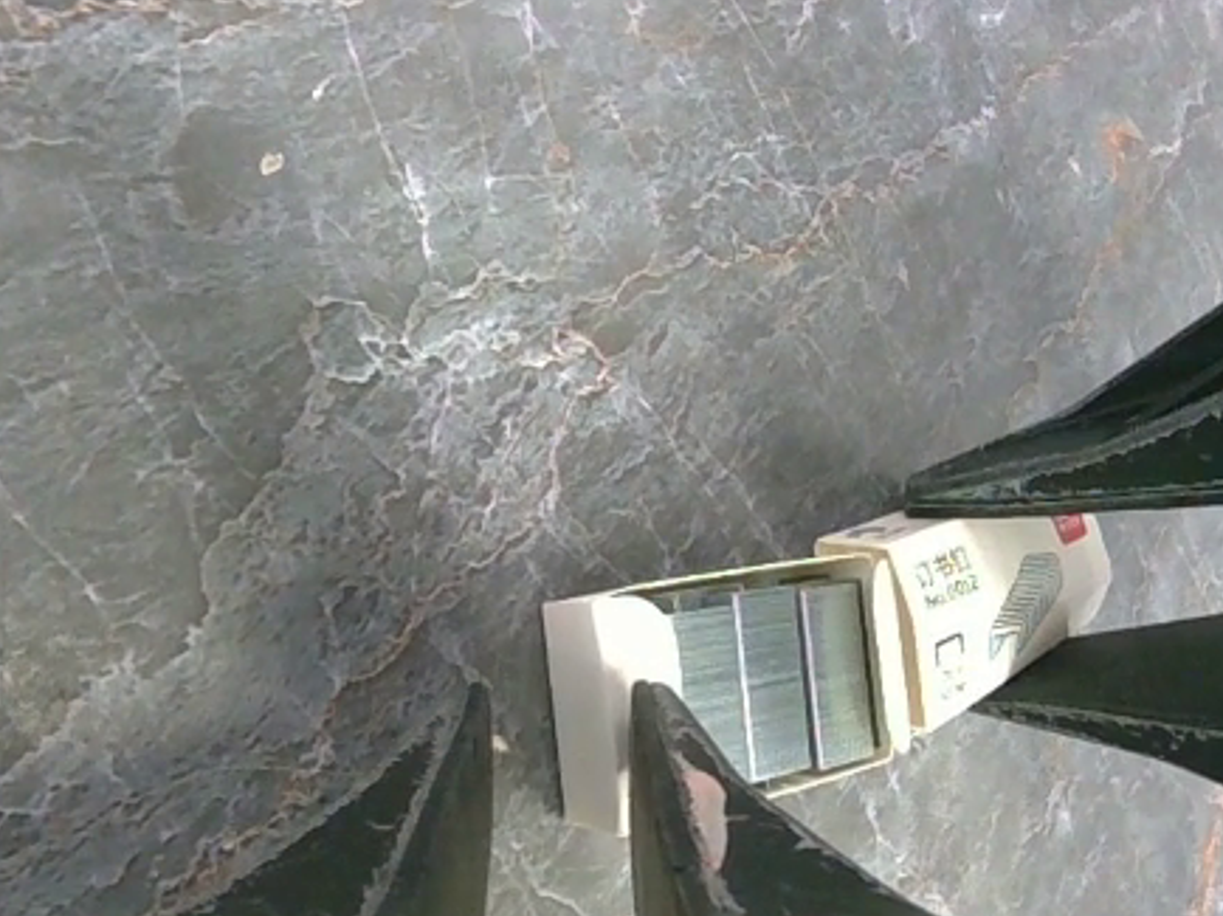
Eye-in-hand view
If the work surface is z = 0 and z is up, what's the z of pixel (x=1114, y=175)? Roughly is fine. ~0.00m
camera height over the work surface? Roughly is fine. ~0.13m
